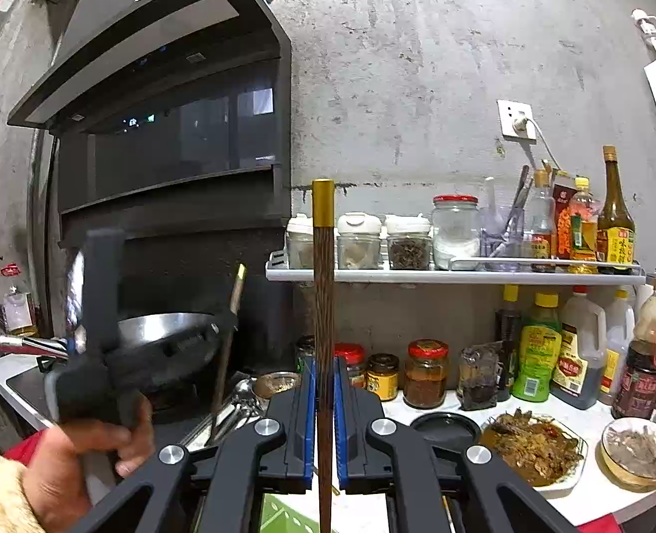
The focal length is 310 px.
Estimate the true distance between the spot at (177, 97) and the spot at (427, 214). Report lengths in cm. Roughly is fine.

approximately 67 centimetres

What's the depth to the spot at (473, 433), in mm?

approximately 290 millimetres

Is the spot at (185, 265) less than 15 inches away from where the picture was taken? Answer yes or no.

no

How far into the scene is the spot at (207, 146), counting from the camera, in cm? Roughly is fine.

approximately 64 centimetres

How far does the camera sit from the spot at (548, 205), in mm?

approximately 482 millimetres

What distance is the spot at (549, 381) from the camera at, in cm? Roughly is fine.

approximately 52 centimetres

